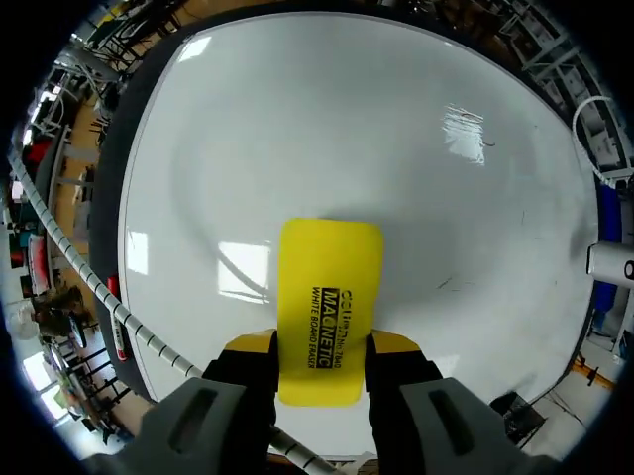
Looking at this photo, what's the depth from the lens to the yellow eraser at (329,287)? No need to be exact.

0.09 meters.

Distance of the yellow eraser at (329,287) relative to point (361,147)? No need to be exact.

0.11 meters.

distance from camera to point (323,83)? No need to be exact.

0.15 meters.

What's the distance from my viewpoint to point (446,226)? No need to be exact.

0.15 meters.

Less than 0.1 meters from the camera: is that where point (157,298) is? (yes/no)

No.

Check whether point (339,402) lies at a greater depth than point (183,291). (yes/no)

No.

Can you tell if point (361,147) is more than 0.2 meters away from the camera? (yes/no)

No.

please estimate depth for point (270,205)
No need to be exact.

0.15 meters.

